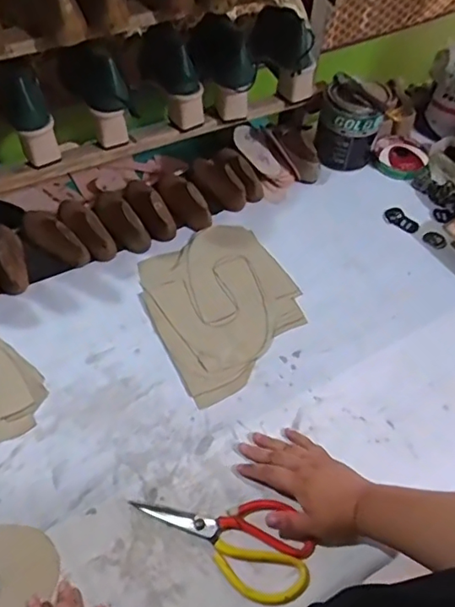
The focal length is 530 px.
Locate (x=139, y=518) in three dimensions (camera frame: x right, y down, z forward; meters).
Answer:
(-0.103, 0.253, 0.624)

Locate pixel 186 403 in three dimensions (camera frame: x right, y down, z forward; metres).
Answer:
(-0.056, 0.135, 0.714)

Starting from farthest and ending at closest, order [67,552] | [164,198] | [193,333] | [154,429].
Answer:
[164,198] → [193,333] → [154,429] → [67,552]

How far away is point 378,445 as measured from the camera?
0.693m

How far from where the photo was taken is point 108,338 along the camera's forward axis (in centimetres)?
76.2

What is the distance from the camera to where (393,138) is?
1.025 meters

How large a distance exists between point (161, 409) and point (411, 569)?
0.345m

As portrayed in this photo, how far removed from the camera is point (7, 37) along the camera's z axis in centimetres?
63.5

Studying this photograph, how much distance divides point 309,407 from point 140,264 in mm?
343

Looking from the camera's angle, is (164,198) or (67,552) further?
(164,198)

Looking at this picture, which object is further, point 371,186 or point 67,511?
point 371,186

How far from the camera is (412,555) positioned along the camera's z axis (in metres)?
0.547

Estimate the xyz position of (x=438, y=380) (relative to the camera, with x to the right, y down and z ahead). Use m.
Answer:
(0.298, 0.109, 0.758)

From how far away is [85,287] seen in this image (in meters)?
0.813

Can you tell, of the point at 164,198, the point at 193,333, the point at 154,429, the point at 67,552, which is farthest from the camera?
the point at 164,198

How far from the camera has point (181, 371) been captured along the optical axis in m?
0.741

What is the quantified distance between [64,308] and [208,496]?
13.58 inches

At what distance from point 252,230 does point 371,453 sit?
40.3 cm

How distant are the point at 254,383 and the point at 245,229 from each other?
11.19 inches

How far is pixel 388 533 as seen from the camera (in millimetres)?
559

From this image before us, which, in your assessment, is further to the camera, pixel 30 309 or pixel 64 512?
pixel 30 309

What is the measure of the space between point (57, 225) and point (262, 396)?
406 mm

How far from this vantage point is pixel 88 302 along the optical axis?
0.797 metres
